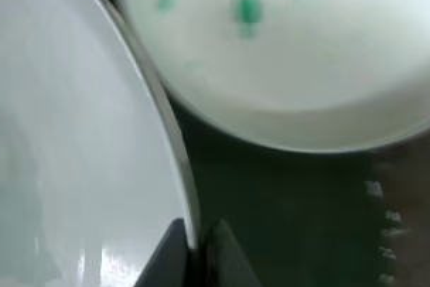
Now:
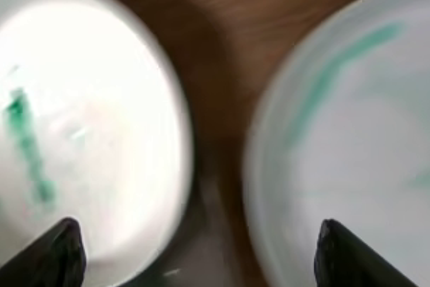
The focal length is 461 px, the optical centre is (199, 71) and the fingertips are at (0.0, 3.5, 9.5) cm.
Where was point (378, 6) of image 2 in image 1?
out of view
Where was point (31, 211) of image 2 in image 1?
[221, 27]
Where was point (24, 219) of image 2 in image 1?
[205, 34]
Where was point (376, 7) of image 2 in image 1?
out of view
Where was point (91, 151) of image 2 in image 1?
out of view
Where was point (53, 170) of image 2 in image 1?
out of view
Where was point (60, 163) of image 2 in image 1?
out of view
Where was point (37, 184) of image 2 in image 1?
out of view
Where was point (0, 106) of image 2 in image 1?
out of view
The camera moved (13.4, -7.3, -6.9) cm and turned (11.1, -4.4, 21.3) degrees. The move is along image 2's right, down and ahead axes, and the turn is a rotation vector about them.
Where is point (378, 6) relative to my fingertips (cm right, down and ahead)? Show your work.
Match in image 1: out of view, so can't triangulate
Depth by eye ≈ 21.4 cm
Right of the camera = (x − centre x) × depth / focal length = (378 − 199) × 21.4 / 461 = 8.3 cm
Down from the camera = (y − centre y) × depth / focal length = (6 − 71) × 21.4 / 461 = -3.0 cm
From the fingertips = (right, down, depth) − fingertips = (8.3, -3.0, 21.4) − (0.0, 3.5, 9.5) = (8.3, -6.5, 11.9) cm
Would the fingertips close on that exact spot? no
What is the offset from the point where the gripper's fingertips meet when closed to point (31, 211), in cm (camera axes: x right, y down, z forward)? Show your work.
Match in image 1: (221, 27)
Lens distortion: small
Without the rotation = (221, 27) rotated by (-11.1, 4.4, -21.3) degrees = (255, 103)
Disparity in x = 255 − 31 = 224 px
Pixels from centre = 255 − 199 = 56 px
Depth = (focal length × move right − pixels from centre × move ahead) / disparity = (461 × 13.4 − 56 × (-6.9)) / 224 = (6177.4 − (-386.4)) / 224 = 6563.8 / 224 = 29.3 cm
Right of the camera = (x − centre x) × depth / focal length = (31 − 199) × 29.3 / 461 = -10.7 cm
Down from the camera = (y − centre y) × depth / focal length = (211 − 71) × 29.3 / 461 = 8.9 cm
From the fingertips = (right, down, depth) − fingertips = (-10.7, 8.9, 29.3) − (0.0, 3.5, 9.5) = (-10.7, 5.4, 19.8) cm
Would the fingertips close on that exact spot? no
